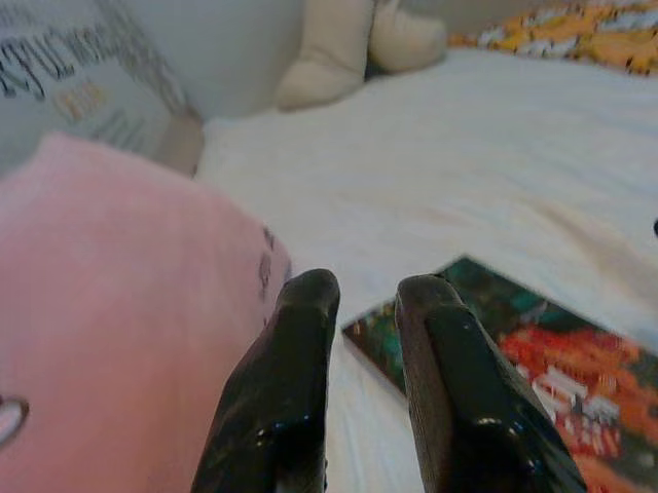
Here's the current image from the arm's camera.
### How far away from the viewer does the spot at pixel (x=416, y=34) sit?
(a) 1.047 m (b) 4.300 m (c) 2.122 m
a

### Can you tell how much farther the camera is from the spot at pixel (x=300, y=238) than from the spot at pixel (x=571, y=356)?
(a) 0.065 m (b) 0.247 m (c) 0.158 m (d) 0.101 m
b

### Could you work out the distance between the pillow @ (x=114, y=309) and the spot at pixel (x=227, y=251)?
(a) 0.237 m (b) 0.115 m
b

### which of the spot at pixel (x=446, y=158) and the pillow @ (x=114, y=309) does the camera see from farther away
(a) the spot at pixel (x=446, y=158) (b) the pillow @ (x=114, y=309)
a

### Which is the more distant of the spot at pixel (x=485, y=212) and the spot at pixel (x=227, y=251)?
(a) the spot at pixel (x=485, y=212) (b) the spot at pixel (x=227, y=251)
a

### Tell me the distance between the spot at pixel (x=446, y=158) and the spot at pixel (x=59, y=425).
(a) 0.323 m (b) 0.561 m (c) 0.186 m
b

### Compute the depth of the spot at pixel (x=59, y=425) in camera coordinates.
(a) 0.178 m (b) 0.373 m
a

